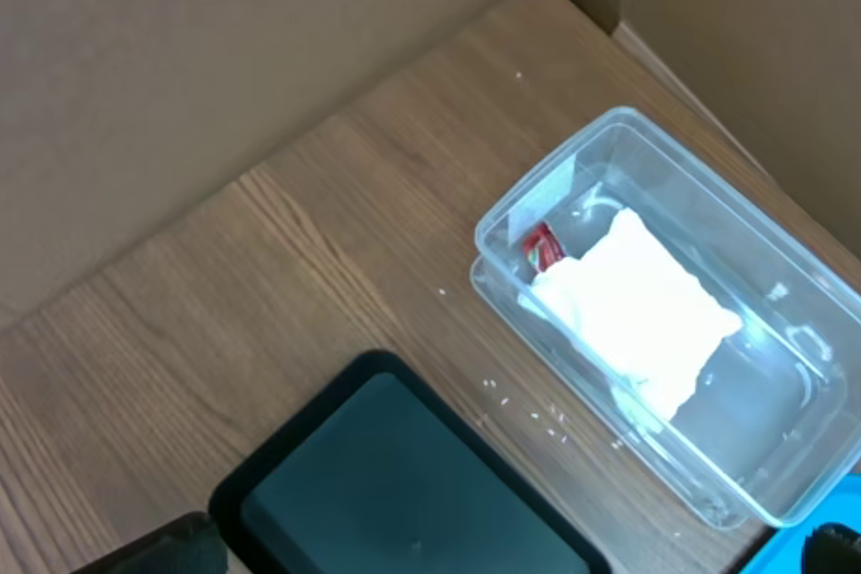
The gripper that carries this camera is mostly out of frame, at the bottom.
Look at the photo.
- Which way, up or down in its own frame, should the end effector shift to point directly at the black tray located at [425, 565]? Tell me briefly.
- Go down.
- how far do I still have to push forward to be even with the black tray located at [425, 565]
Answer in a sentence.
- For the fingertips to be even with the black tray located at [425, 565], the arm must advance 27.8cm.
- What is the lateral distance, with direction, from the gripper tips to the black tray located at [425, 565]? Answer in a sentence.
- The left-right offset of the black tray located at [425, 565] with respect to the end effector is 7.2cm to the left.
